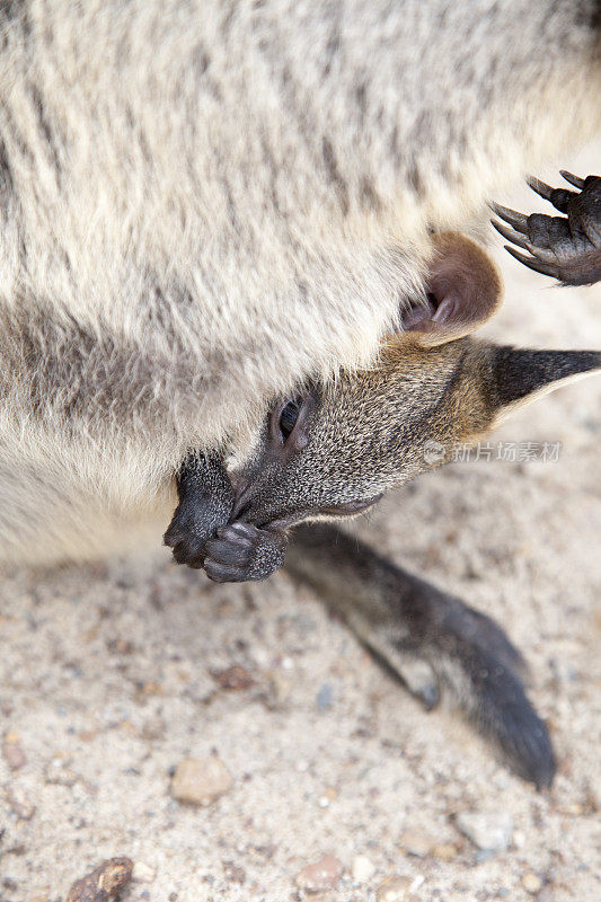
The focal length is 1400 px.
Input: Any idea how wide the small pebble @ (201, 780) is? Use centimeters.
Output: My estimate is 2.4 centimetres.
Input: Camera distance of the small pebble @ (201, 780)? Use centimeters.
Output: Depth: 55.8 centimetres.
